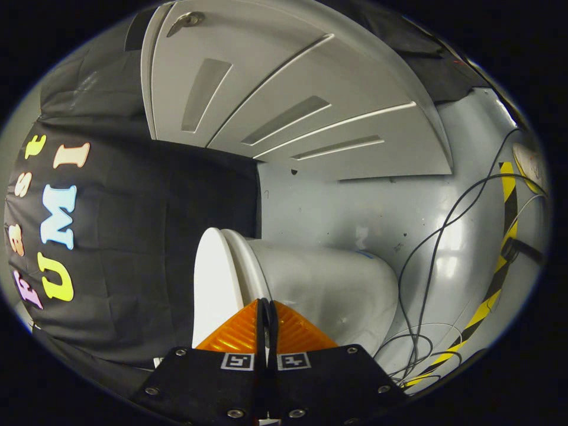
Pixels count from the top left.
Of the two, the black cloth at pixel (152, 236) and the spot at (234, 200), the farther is the spot at (234, 200).
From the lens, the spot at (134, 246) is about 725 mm away.
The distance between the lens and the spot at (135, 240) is 734 mm.
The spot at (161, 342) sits 669 mm from the camera.
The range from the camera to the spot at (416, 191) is 395 mm.
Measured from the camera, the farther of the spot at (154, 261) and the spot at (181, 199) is the spot at (181, 199).
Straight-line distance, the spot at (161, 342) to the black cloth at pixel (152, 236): 706 mm.
